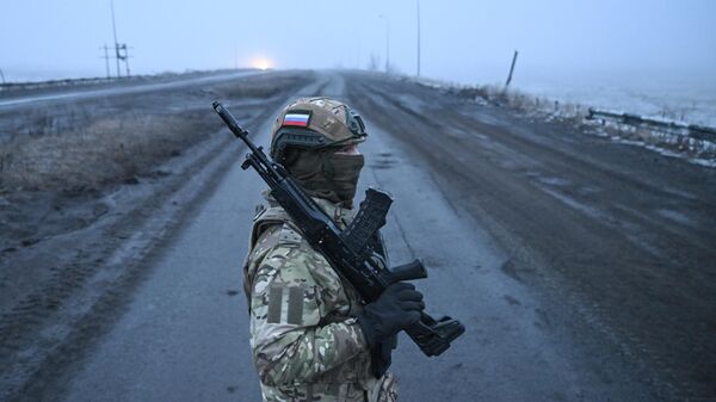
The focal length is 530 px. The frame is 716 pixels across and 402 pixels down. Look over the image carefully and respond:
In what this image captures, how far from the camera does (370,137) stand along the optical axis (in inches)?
560

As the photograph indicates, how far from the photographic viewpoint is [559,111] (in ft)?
64.3

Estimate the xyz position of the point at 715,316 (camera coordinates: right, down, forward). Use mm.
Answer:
(2957, 958, 4398)

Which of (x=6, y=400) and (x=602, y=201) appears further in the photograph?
(x=602, y=201)

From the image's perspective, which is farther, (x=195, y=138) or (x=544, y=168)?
(x=195, y=138)

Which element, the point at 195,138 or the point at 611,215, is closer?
the point at 611,215

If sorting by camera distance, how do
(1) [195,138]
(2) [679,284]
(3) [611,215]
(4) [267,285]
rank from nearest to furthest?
1. (4) [267,285]
2. (2) [679,284]
3. (3) [611,215]
4. (1) [195,138]

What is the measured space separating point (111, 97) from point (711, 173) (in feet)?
78.3

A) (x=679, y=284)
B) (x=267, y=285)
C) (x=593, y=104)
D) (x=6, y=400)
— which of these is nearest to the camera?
(x=267, y=285)

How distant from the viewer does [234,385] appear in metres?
3.47

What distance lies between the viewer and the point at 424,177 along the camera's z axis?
9672mm

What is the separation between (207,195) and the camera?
8.38 meters

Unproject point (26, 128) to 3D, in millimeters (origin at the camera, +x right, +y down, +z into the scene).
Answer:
(-8653, -1902, 13891)

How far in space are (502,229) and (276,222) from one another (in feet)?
17.4

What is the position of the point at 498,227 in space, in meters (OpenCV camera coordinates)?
(1.79, 0.34, 6.79)

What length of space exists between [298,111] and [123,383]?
2.53 meters

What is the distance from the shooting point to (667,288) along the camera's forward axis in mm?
4977

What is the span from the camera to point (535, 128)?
1617cm

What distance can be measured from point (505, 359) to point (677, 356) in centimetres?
123

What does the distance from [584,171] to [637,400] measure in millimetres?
7496

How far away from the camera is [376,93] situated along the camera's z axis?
30.0 m

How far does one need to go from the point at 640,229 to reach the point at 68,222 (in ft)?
24.0

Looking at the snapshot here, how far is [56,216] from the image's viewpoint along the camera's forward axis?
7.13 m
